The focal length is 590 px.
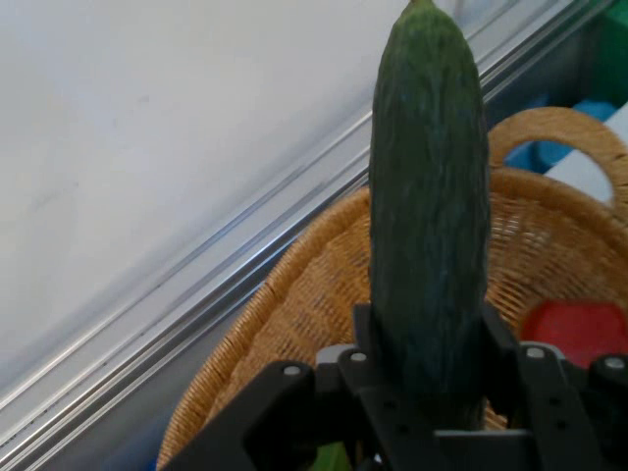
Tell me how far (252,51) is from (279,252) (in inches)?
7.02

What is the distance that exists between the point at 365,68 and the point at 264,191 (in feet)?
0.52

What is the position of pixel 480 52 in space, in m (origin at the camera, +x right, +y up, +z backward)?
(0.170, 0.188, -0.615)

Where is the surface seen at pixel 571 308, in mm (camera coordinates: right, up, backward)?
(154, -44, -359)

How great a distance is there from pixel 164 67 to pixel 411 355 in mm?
377

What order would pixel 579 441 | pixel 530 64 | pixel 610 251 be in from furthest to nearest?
pixel 530 64 > pixel 610 251 > pixel 579 441

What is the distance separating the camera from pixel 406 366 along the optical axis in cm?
14.9

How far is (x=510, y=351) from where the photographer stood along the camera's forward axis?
0.14 meters

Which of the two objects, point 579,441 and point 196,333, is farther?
point 196,333

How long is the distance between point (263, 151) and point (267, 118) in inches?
1.34

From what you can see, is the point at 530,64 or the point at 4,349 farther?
the point at 530,64

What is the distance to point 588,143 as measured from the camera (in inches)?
14.81

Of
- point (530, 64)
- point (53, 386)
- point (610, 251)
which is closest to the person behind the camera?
point (610, 251)

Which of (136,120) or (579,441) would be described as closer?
(579,441)

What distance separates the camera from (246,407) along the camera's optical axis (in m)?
0.12

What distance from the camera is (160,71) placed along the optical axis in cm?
46.0

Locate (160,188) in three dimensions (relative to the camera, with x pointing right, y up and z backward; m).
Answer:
(-0.135, 0.040, -0.521)

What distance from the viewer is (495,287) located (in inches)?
17.43

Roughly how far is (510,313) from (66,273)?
366 millimetres

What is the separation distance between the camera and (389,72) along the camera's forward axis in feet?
0.45

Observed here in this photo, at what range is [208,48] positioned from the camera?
0.47 m

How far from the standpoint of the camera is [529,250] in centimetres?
43.7

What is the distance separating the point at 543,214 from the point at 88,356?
396 millimetres
